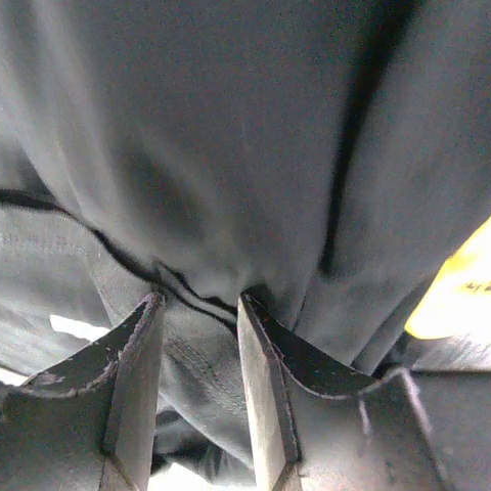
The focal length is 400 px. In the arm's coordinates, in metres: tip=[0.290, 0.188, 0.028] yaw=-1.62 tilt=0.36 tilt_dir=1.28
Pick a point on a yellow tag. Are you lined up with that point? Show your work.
Yellow tag: at (476, 277)
Going straight down, the gripper lands at: (198, 302)
Error right in the image ≈ 0.080 m
Error up in the image ≈ 0.034 m
Image right, in the arm's axes = (cos(yaw), sin(yaw)) = (cos(-1.62), sin(-1.62)) = (-0.049, -0.999)
Image up, in the arm's axes = (-sin(yaw), cos(yaw)) = (0.999, -0.049)
Move = error right × image right + error up × image up = 0.080 × (-0.049, -0.999) + 0.034 × (0.999, -0.049) = (0.030, -0.082) m
Goal = tip + move = (0.290, 0.188) + (0.030, -0.082) = (0.320, 0.106) m
Length of the move = √(0.030² + (-0.082)²) = 0.087 m
Lined up (within 0.02 m)? 0.087 ≥ 0.02, so no
